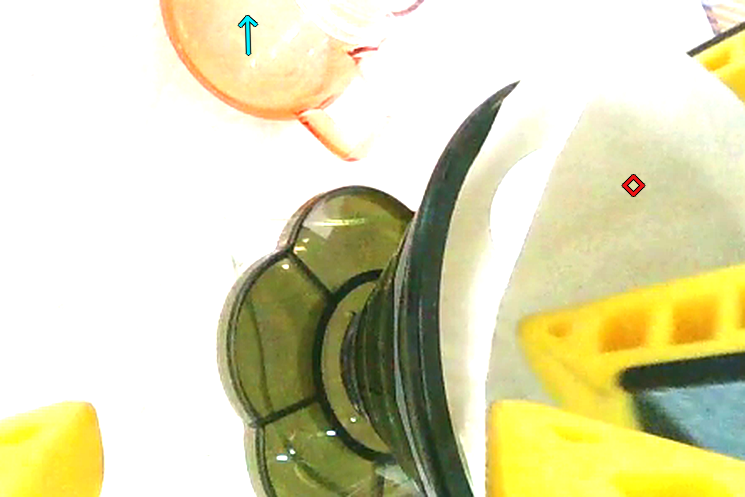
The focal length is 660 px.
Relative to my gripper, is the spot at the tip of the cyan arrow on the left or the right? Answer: left
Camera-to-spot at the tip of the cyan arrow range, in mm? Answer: 314
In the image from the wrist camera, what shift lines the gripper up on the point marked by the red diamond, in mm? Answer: right: 65, up: 18
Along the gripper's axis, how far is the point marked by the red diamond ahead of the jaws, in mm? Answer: 43
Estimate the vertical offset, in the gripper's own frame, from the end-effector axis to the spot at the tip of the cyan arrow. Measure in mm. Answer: up: 7
